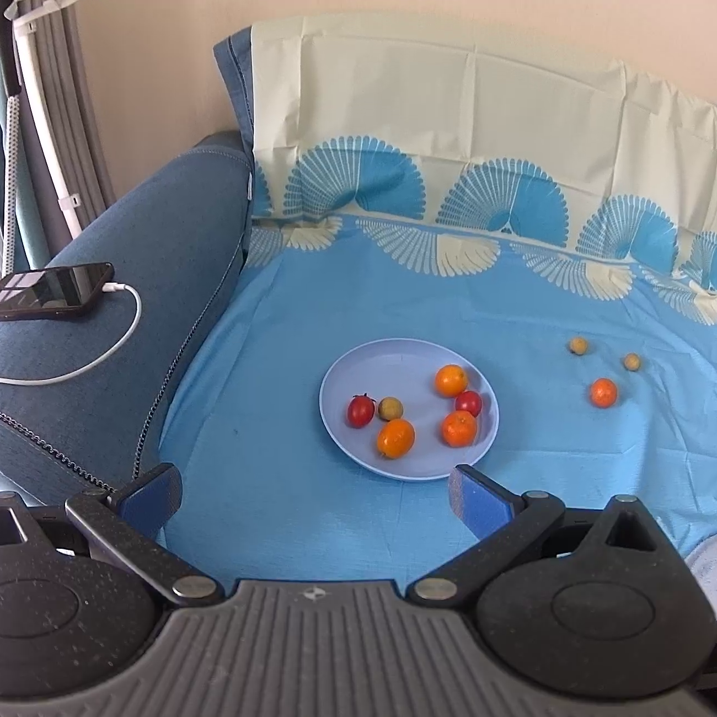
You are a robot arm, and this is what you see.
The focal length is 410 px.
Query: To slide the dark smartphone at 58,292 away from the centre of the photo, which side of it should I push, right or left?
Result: right
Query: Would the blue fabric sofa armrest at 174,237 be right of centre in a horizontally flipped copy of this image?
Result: yes
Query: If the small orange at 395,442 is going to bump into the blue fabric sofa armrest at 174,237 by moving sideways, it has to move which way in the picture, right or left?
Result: left
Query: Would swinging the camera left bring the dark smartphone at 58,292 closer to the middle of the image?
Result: yes
